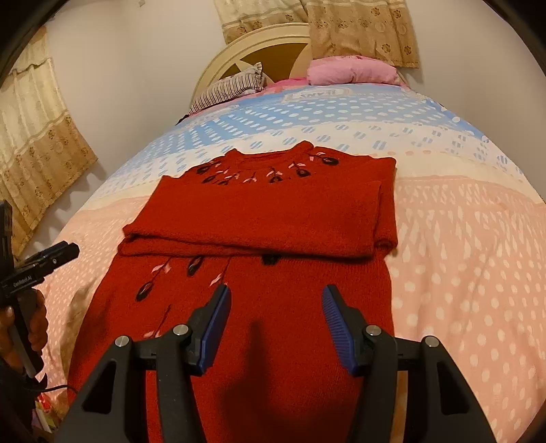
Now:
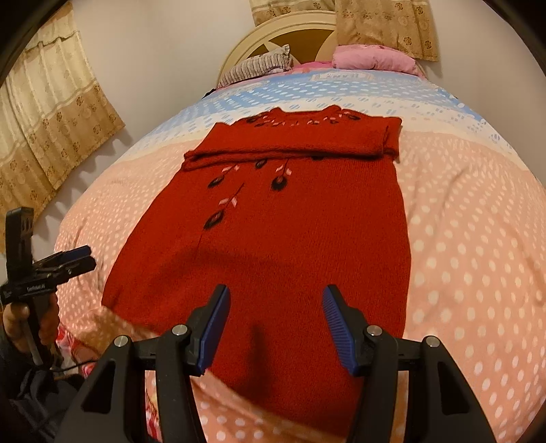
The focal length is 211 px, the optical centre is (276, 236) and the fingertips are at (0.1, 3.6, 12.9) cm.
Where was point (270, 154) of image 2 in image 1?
[208, 248]
